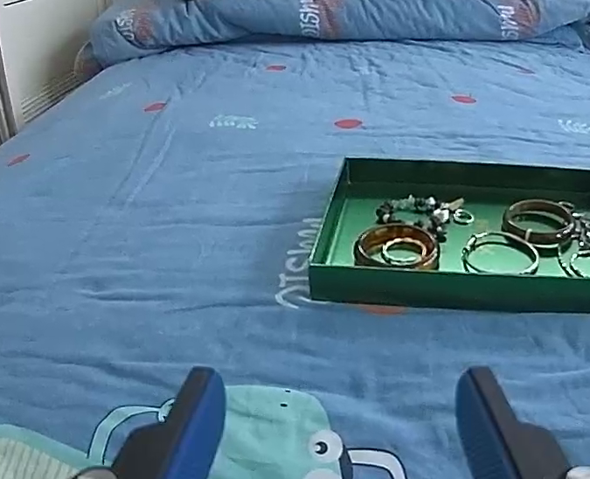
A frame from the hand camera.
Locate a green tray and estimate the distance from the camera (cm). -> x=483, y=292, 39.6 centimeters
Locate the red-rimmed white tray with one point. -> I'd need a view that shows the red-rimmed white tray, and this one doesn't.
